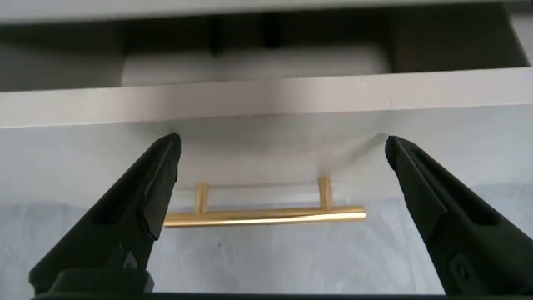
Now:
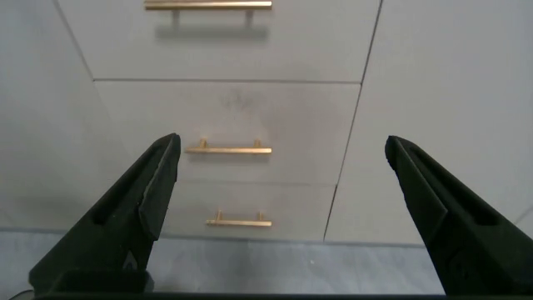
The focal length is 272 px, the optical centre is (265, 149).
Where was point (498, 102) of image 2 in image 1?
out of view
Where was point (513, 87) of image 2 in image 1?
out of view
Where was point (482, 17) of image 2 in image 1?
out of view
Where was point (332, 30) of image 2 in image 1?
out of view
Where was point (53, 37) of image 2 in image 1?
out of view
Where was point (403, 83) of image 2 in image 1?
out of view
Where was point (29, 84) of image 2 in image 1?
out of view
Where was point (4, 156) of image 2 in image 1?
out of view
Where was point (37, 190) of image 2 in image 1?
out of view
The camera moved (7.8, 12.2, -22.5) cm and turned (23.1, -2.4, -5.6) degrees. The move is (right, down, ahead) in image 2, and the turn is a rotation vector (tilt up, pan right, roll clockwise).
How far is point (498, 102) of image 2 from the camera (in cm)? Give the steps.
Same point in image 1: out of view, so can't triangulate
Depth by eye ~ 37.0 cm
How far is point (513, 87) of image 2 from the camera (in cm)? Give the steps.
Same point in image 1: out of view, so can't triangulate
Depth by eye ~ 35.3 cm
